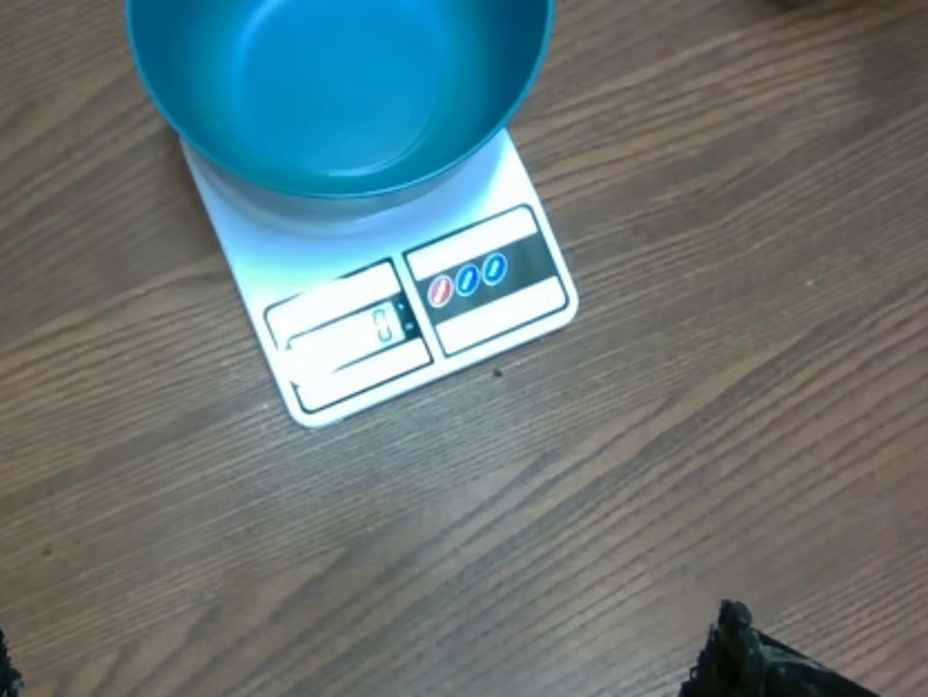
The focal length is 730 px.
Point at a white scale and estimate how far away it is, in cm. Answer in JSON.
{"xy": [401, 290], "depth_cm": 35.0}
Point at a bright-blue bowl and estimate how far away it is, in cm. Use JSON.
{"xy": [337, 96], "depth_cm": 34.2}
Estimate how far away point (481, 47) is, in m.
0.33
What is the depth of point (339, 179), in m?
0.34
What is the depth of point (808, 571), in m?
0.35
